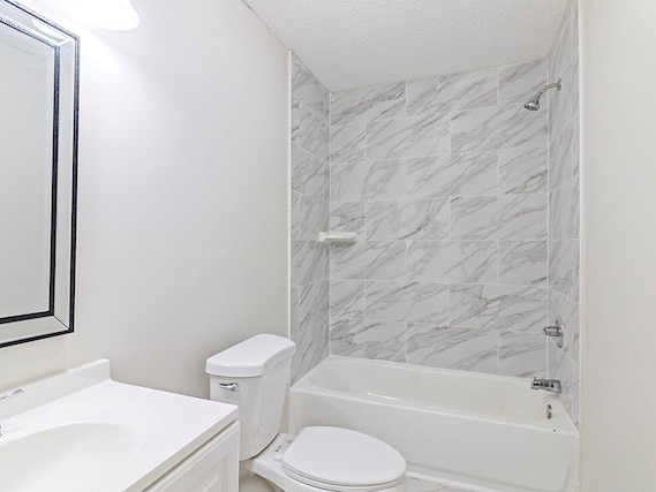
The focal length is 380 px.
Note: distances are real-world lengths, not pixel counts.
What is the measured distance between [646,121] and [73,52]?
160 cm

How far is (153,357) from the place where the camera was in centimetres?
132

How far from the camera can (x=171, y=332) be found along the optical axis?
140cm

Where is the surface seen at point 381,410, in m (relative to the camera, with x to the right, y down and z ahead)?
(0.28, 0.88, 2.06)

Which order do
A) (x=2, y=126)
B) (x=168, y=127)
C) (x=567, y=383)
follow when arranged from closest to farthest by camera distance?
1. (x=2, y=126)
2. (x=168, y=127)
3. (x=567, y=383)

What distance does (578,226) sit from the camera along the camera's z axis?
5.92 ft

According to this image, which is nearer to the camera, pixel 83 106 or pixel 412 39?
pixel 83 106

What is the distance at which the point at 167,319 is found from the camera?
138cm

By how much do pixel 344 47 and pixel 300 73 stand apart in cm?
33

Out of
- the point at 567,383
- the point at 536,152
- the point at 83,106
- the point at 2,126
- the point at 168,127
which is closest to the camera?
the point at 2,126

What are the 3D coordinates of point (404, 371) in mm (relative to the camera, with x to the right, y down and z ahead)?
(517, 860, 2655)

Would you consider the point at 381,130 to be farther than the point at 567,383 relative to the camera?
Yes

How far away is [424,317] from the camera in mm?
2710

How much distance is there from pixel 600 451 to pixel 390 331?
1.41m

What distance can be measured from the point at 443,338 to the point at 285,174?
5.04 ft

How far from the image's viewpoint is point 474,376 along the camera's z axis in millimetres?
2532

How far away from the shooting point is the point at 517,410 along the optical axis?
2.40 m

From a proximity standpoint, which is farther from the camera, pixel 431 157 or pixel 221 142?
pixel 431 157

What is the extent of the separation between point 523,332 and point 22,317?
258cm

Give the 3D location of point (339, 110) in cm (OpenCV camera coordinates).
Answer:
(8, -104, 293)

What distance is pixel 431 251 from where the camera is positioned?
8.88 feet

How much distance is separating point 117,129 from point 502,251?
2292 millimetres

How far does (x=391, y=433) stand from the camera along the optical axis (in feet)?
6.73
